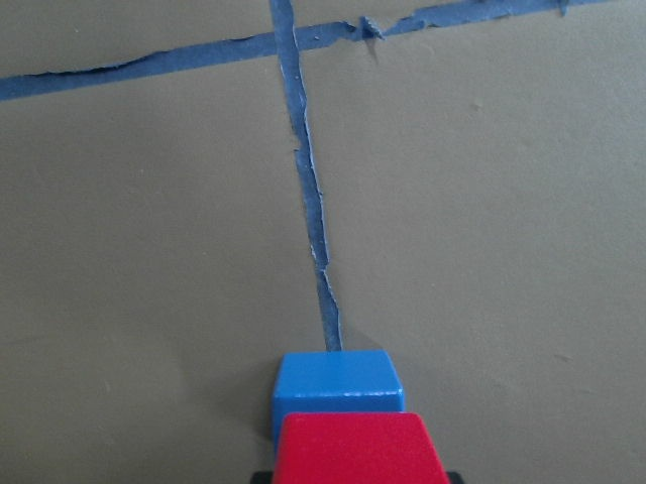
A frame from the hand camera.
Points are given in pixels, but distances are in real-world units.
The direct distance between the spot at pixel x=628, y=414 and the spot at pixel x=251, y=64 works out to 9.7in.
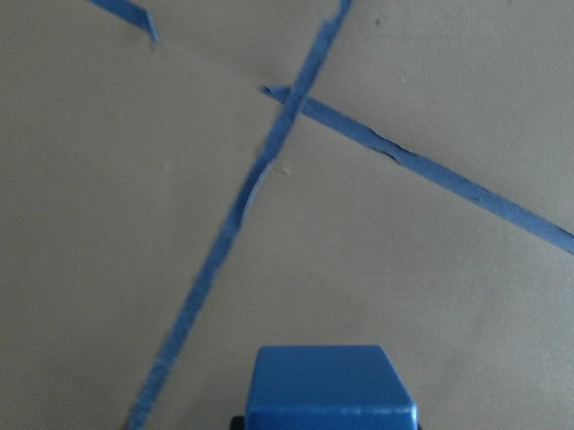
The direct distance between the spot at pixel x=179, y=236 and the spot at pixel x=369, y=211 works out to 4.7in.
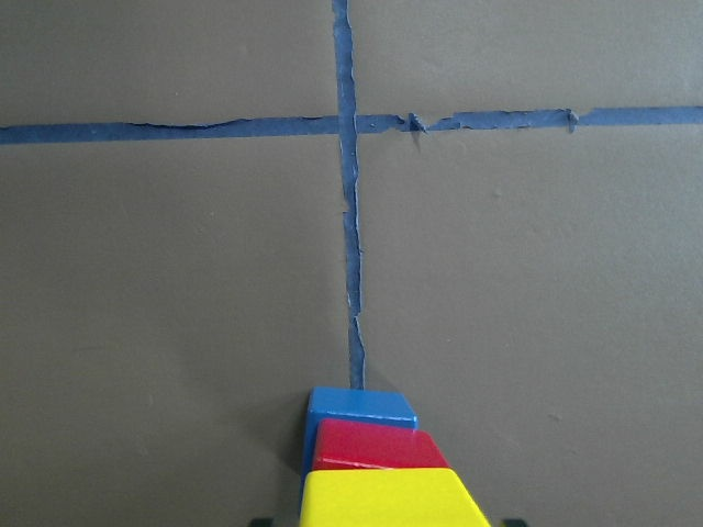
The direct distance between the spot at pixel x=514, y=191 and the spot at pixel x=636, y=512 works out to 7.5in.
